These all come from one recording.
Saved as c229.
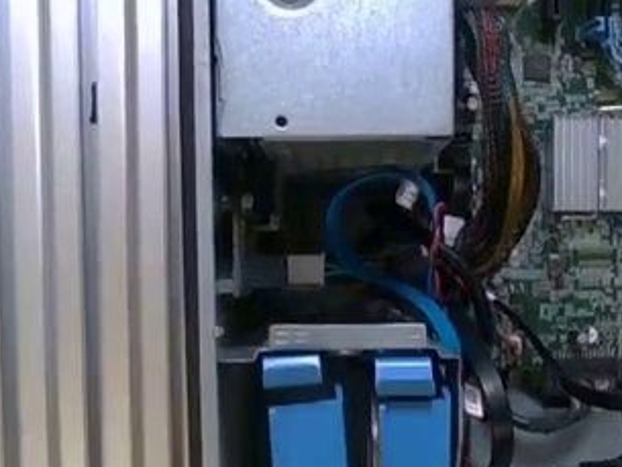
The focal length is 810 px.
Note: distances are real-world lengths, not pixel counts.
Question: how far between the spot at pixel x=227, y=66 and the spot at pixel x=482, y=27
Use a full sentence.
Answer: As the crow flies, the spot at pixel x=227, y=66 to the spot at pixel x=482, y=27 is 4.4 inches.

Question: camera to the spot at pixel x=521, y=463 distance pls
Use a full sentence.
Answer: In camera coordinates, the spot at pixel x=521, y=463 has a depth of 14.3 inches.

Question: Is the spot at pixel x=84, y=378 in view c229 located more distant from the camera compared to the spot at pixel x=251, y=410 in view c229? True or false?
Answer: true

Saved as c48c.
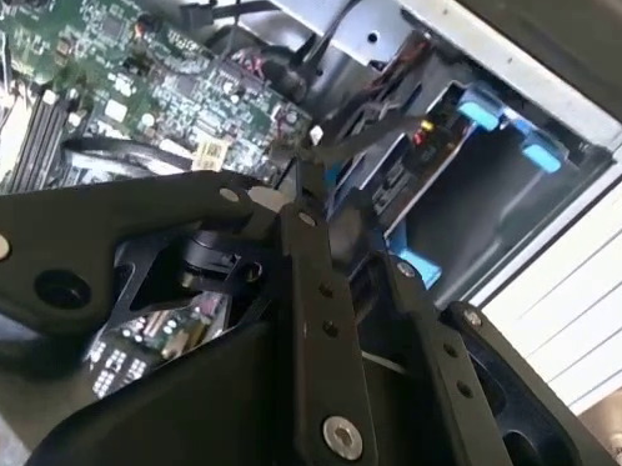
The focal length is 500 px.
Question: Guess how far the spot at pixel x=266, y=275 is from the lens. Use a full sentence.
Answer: The distance from the camera to the spot at pixel x=266, y=275 is 4.3 inches.

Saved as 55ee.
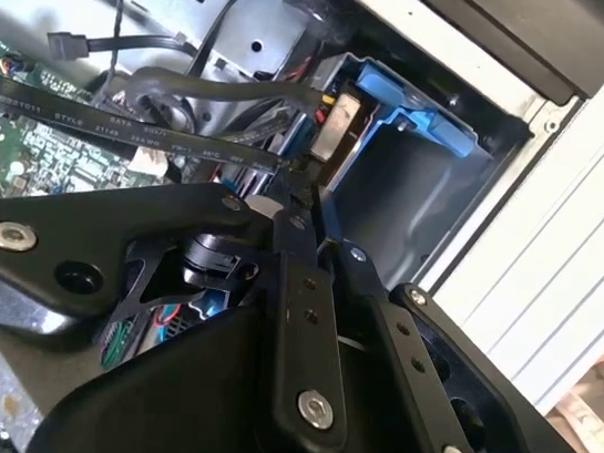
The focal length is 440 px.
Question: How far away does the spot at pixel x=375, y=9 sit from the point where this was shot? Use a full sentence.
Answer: From the lens, the spot at pixel x=375, y=9 is about 5.1 inches away.

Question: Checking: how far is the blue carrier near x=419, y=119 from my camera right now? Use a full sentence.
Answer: The blue carrier near x=419, y=119 has a depth from the camera of 6.7 inches.

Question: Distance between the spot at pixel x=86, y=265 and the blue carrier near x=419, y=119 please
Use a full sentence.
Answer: The estimated distance from the blue carrier near x=419, y=119 to the spot at pixel x=86, y=265 is 5.4 inches.

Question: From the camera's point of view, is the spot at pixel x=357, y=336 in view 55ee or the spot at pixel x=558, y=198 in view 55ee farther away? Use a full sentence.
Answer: Measured from the camera, the farther of the spot at pixel x=558, y=198 in view 55ee and the spot at pixel x=357, y=336 in view 55ee is the spot at pixel x=558, y=198 in view 55ee.

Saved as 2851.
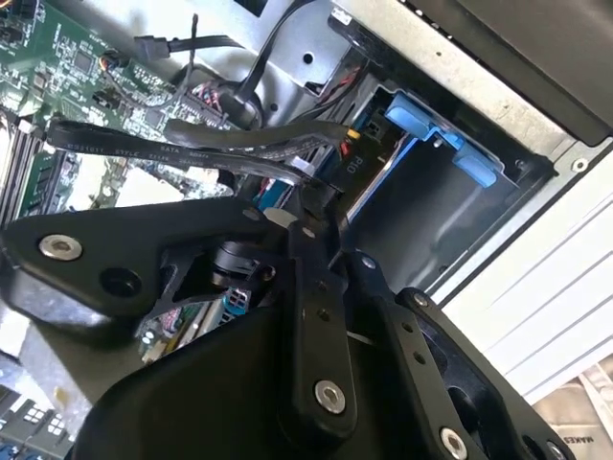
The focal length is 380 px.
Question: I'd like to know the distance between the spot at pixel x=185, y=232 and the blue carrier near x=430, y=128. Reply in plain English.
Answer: Straight-line distance, the spot at pixel x=185, y=232 to the blue carrier near x=430, y=128: 4.0 inches.

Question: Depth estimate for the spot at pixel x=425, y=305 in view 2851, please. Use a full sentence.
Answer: In camera coordinates, the spot at pixel x=425, y=305 in view 2851 has a depth of 4.5 inches.

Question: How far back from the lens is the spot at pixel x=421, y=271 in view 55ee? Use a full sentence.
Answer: The picture puts the spot at pixel x=421, y=271 in view 55ee at a depth of 6.7 inches.

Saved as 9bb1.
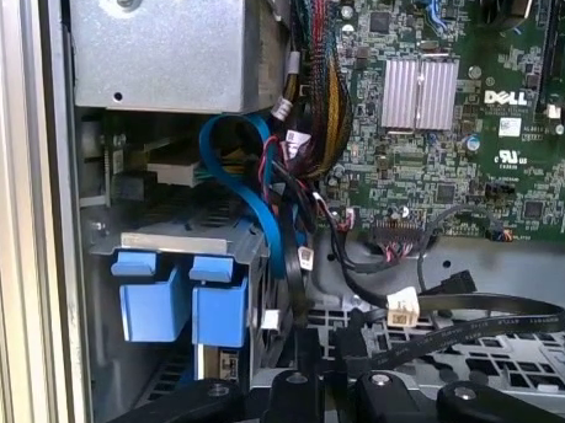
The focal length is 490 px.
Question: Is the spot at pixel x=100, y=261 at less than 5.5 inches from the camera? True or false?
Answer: false

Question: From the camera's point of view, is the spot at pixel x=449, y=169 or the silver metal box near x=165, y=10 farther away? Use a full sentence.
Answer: Between the silver metal box near x=165, y=10 and the spot at pixel x=449, y=169, the greater distance from the camera belongs to the spot at pixel x=449, y=169.

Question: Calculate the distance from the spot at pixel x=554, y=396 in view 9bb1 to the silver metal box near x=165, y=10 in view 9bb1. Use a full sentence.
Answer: The direct distance between the spot at pixel x=554, y=396 in view 9bb1 and the silver metal box near x=165, y=10 in view 9bb1 works out to 10.5 inches.

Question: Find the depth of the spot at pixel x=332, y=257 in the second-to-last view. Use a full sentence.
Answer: The spot at pixel x=332, y=257 in the second-to-last view appears at a camera distance of 4.8 inches.

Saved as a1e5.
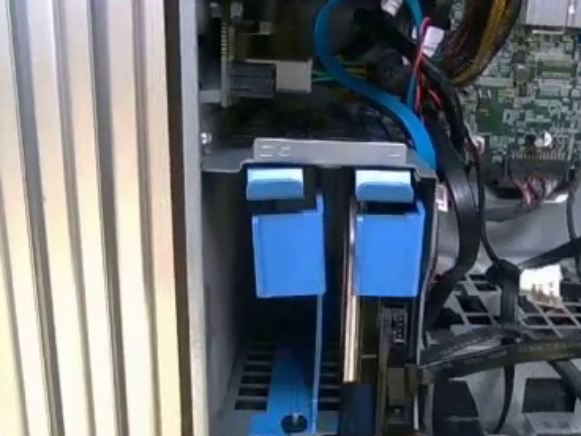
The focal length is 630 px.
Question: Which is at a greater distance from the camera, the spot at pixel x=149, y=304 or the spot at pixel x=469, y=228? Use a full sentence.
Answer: Measured from the camera, the farther of the spot at pixel x=149, y=304 and the spot at pixel x=469, y=228 is the spot at pixel x=149, y=304.

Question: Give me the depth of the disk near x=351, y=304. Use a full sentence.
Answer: The z-distance from the camera to the disk near x=351, y=304 is 7.8 inches.

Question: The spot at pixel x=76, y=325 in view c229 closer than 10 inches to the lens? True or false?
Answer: false

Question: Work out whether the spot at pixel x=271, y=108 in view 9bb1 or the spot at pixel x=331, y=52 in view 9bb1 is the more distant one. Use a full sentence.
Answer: Out of the spot at pixel x=271, y=108 in view 9bb1 and the spot at pixel x=331, y=52 in view 9bb1, the one further from the camera is the spot at pixel x=271, y=108 in view 9bb1.

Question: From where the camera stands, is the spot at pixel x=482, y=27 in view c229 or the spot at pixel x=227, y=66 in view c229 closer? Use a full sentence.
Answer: Of the two, the spot at pixel x=482, y=27 in view c229 and the spot at pixel x=227, y=66 in view c229, the one nearest the camera is the spot at pixel x=227, y=66 in view c229.

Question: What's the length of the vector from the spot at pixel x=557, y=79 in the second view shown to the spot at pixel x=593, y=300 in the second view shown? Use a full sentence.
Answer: The distance from the spot at pixel x=557, y=79 in the second view shown to the spot at pixel x=593, y=300 in the second view shown is 12.4 inches.

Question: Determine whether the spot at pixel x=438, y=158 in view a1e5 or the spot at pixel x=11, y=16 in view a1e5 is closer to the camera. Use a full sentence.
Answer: Of the spot at pixel x=438, y=158 in view a1e5 and the spot at pixel x=11, y=16 in view a1e5, nearest the camera position is the spot at pixel x=438, y=158 in view a1e5.

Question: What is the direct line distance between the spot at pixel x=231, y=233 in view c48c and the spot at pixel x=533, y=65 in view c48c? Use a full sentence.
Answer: The spot at pixel x=231, y=233 in view c48c and the spot at pixel x=533, y=65 in view c48c sit about 4.8 inches from each other.

